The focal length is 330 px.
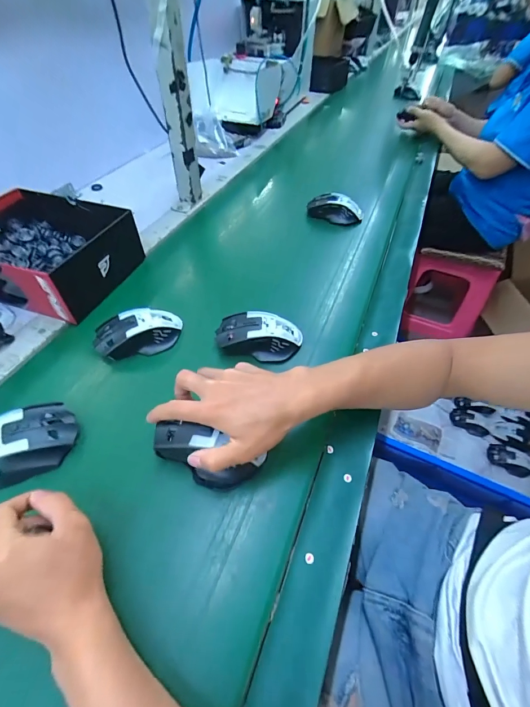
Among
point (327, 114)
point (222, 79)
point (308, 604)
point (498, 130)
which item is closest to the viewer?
point (308, 604)

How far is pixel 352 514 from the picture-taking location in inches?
13.20

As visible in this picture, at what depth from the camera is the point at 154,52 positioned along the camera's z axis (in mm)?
548

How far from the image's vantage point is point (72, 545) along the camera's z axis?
25.7cm

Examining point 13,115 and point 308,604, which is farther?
point 13,115

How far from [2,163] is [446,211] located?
51.26 inches

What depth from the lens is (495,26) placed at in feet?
6.303

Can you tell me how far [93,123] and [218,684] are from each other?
3.591 feet

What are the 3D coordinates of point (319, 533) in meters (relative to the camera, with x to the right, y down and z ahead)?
(0.054, 0.176, 0.326)

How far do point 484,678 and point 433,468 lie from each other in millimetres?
587

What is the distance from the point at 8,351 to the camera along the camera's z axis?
17.79 inches

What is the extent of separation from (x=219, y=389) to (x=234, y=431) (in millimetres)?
42

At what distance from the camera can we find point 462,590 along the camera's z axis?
0.384m

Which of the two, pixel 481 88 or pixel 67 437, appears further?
pixel 481 88

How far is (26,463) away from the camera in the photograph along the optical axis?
0.338 metres

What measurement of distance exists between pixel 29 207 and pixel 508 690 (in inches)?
35.27

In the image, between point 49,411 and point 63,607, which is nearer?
point 63,607

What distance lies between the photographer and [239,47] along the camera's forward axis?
1.078 m

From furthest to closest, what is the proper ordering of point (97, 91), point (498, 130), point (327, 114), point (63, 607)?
1. point (327, 114)
2. point (498, 130)
3. point (97, 91)
4. point (63, 607)

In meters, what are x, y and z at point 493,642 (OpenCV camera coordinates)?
(0.218, 0.276, 0.320)

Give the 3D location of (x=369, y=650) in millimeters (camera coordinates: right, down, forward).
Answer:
(125, 357, 401)

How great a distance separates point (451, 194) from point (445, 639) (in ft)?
3.570

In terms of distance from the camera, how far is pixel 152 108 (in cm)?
78.0
